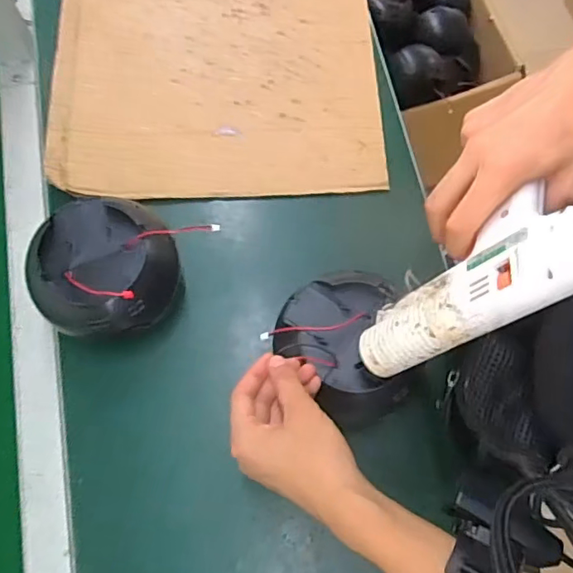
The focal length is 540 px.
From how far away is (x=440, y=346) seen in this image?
0.358 meters

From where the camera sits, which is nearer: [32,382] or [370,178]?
[32,382]

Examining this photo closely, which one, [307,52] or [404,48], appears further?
[404,48]

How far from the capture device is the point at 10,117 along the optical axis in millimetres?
603

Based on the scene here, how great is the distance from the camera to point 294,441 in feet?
1.202

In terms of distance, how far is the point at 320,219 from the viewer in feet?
1.907

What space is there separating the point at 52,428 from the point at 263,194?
30.9cm

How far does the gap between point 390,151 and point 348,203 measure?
0.250 ft

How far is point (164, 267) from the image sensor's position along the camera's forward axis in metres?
0.494

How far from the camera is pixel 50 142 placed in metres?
0.573

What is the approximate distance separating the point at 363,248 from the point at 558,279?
29.9 centimetres

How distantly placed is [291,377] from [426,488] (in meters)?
0.173

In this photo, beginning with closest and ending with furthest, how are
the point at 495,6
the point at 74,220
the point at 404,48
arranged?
the point at 74,220 → the point at 404,48 → the point at 495,6

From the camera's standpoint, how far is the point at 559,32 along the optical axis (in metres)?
1.781

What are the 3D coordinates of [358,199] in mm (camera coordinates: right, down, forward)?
(77, -92, 581)

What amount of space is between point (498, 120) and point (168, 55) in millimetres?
419

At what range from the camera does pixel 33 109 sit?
607 mm

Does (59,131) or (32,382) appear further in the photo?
(59,131)

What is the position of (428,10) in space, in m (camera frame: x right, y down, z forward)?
(0.304, -0.590, 1.164)

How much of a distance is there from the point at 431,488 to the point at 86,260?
36.3cm

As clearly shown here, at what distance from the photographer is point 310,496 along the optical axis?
1.161 feet

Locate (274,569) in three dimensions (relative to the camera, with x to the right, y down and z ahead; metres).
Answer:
(-0.010, 0.247, 0.475)

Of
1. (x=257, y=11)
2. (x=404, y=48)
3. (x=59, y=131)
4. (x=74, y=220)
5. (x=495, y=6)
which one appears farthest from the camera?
(x=495, y=6)
